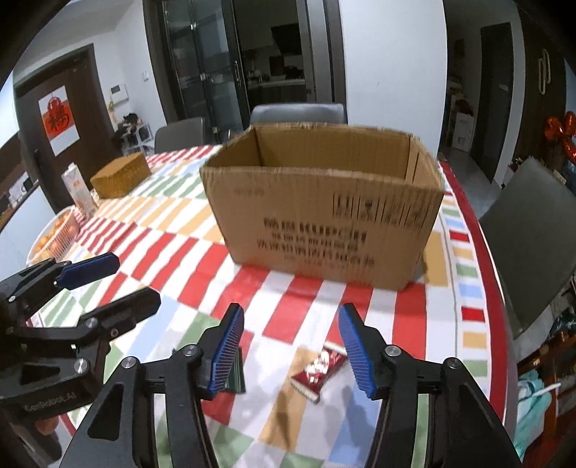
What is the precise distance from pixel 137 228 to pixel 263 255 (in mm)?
343

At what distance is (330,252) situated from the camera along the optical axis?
22.7 centimetres

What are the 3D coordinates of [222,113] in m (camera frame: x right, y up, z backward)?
(-0.557, 1.085, -1.498)

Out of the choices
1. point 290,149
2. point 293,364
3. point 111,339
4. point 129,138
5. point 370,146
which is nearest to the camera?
point 111,339

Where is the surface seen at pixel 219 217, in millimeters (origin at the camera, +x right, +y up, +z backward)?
(-81, 34, -239)

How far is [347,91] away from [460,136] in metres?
2.541

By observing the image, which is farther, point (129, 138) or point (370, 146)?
point (129, 138)

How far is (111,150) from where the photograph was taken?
1.491 meters

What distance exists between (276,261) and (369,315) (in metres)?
0.127

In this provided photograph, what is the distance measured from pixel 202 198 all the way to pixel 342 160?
0.311m

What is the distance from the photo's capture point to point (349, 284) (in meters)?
0.263

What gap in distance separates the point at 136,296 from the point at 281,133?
0.275 m

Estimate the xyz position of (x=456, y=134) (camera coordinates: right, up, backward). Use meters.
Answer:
(2.383, 1.641, -2.224)

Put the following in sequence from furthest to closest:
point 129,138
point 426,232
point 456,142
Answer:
point 456,142 > point 129,138 > point 426,232

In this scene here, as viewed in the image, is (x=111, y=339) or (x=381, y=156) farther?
(x=381, y=156)

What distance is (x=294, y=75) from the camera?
2715 mm

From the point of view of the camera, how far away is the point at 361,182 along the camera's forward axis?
157 mm

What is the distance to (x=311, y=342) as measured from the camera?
0.219m

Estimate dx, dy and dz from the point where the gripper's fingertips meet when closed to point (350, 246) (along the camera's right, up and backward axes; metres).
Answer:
(0.057, 0.038, -0.082)

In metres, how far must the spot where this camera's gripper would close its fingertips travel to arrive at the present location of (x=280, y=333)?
0.117

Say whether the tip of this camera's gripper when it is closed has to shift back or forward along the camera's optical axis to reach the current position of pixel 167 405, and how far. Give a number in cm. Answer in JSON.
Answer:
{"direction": "back", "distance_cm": 8.2}

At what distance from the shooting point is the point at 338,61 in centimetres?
89.1

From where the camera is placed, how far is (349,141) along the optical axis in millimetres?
265

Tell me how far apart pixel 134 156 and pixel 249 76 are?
3.476 metres

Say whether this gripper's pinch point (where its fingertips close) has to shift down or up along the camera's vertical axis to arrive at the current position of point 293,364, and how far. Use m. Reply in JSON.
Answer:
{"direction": "down", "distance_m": 0.082}

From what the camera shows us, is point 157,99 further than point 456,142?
No

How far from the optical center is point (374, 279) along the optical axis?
9.43 inches
